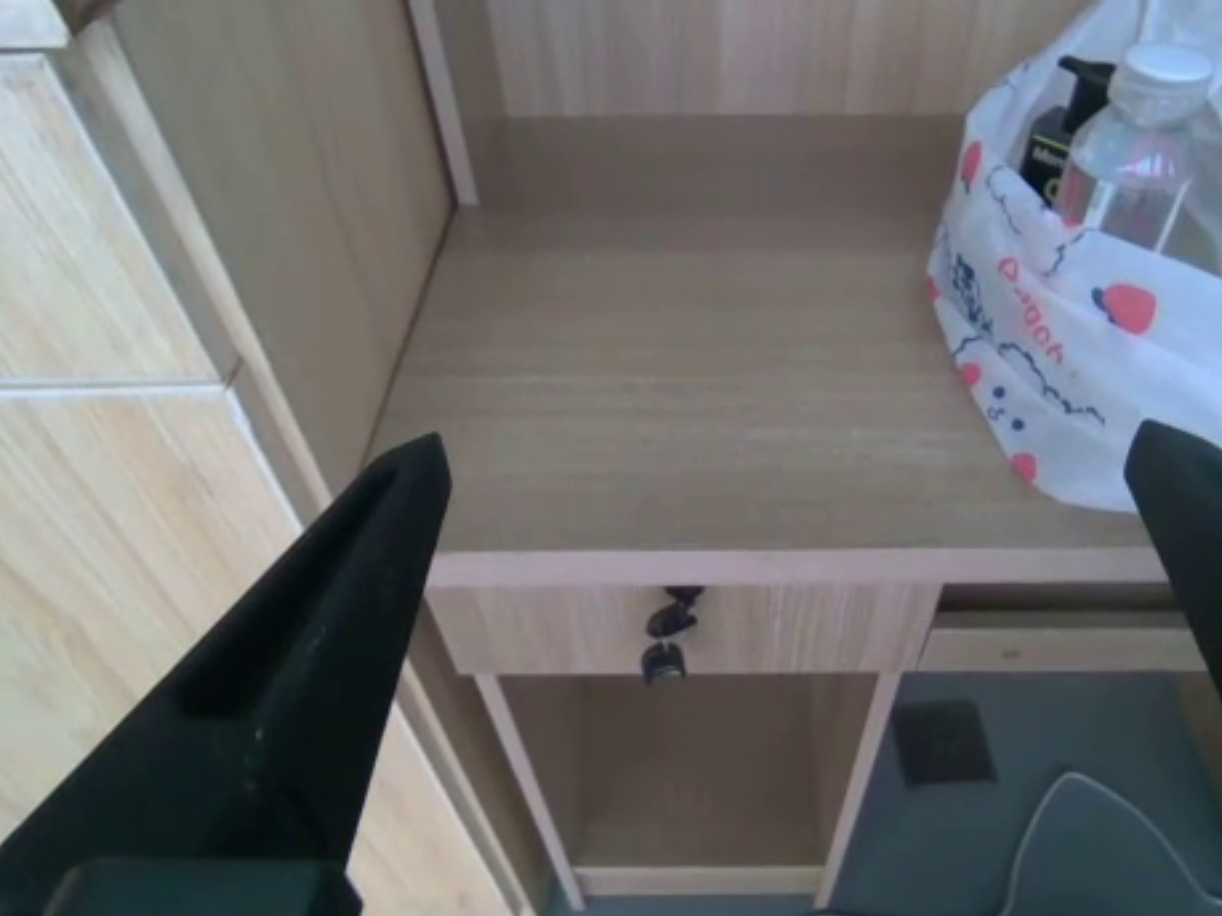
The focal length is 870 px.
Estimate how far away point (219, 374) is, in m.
0.354
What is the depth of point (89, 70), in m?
0.274
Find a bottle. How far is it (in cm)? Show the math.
Pixel: (1132, 150)
Endpoints: (1086, 123), (1190, 154)
Size in the image = √((1190 - 1086)² + (154 - 123)²) = 109 px
True size ≈ 4.7 cm
Distance from the camera = focal length · true size / size in the image = 870 · 4.7 / 109 = 37.5 cm
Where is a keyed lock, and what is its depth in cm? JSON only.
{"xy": [677, 616], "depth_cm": 47.1}
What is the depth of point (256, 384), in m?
0.377
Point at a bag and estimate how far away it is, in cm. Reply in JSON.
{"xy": [1108, 336], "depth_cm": 41.8}
